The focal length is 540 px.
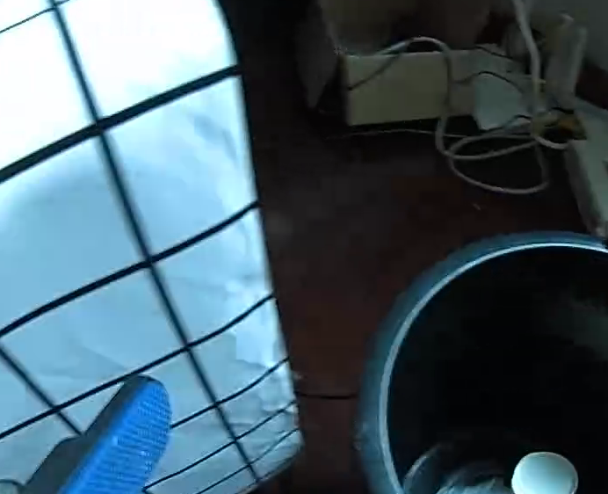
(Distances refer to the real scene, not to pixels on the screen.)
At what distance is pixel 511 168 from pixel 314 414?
17.05 inches

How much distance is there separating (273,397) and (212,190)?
0.116 m

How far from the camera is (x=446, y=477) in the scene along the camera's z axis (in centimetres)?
44.2

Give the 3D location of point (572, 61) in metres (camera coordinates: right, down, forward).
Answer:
(0.388, -0.274, 0.687)

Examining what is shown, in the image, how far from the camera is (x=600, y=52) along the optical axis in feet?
2.428

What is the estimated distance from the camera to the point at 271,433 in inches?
9.59

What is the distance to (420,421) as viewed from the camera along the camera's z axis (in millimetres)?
409

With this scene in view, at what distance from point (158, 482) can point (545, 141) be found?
2.099ft

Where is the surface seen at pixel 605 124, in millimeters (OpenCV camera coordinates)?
(448, -185, 701)

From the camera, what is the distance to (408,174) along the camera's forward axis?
708mm

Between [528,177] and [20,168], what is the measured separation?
695 mm

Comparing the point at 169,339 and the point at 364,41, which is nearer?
the point at 169,339

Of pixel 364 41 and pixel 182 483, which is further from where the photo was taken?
pixel 364 41

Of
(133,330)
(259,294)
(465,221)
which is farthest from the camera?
(465,221)

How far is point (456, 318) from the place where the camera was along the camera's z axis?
1.107ft

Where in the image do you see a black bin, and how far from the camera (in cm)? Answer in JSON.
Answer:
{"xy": [379, 392], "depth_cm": 25.4}

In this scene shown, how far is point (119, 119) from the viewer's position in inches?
4.12

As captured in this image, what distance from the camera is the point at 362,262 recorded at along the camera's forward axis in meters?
0.617
